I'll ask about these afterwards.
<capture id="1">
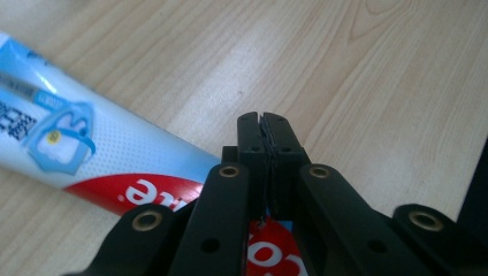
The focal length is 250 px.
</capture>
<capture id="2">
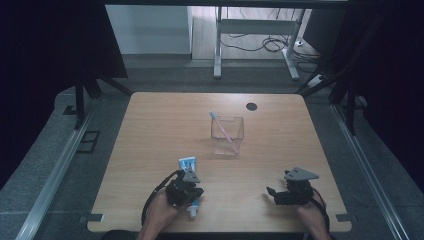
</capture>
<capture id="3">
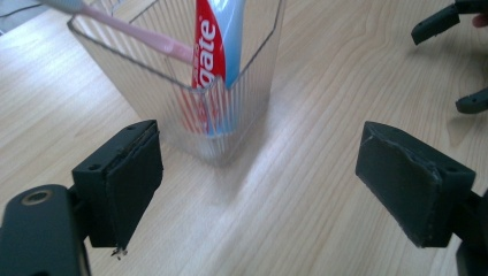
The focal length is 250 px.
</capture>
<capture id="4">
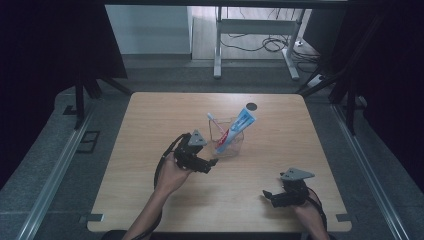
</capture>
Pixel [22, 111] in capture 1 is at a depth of 4.2 inches.
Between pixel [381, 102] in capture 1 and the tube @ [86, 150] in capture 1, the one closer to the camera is the tube @ [86, 150] in capture 1.
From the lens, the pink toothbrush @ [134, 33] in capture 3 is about 6.5 inches away.
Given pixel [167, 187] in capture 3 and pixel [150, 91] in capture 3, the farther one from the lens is pixel [167, 187] in capture 3.
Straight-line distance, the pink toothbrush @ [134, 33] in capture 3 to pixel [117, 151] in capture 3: 4.8 inches.
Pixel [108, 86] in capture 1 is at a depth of 5.4 inches.
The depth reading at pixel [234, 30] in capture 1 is 6.1 inches.
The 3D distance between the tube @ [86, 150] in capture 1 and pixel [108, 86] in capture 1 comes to 2.1 inches.
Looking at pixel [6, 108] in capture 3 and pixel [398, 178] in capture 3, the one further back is pixel [6, 108] in capture 3.
